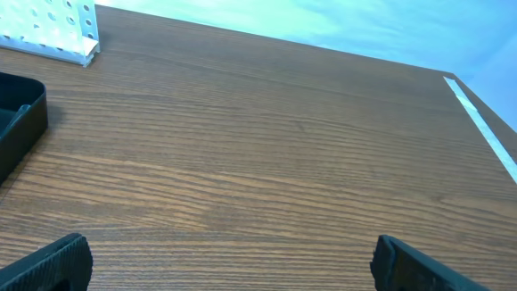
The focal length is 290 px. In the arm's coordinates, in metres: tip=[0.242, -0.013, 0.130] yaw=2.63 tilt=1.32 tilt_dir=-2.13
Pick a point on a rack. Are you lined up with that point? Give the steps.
Rack: pixel (27, 27)
Where the gripper would land if lowered straight down: below the picture
Offset right in the picture ≈ -0.264 m
Offset up in the picture ≈ 0.346 m
Picture right, in the arm's axes = (cos(yaw), sin(yaw)) = (cos(2.63), sin(2.63)) = (-0.872, 0.490)
Picture up, in the arm's axes = (-sin(yaw), cos(yaw)) = (-0.490, -0.872)
Move = offset right × picture right + offset up × picture up = -0.264 × (-0.872, 0.490) + 0.346 × (-0.490, -0.872) = (0.061, -0.431) m
New position = tip + move = (0.242, -0.013) + (0.061, -0.431) = (0.303, -0.444) m
Distance to move = √(0.061² + (-0.431)²) = 0.435 m
Lined up (within 0.02 m)? 0.435 ≥ 0.02, so no
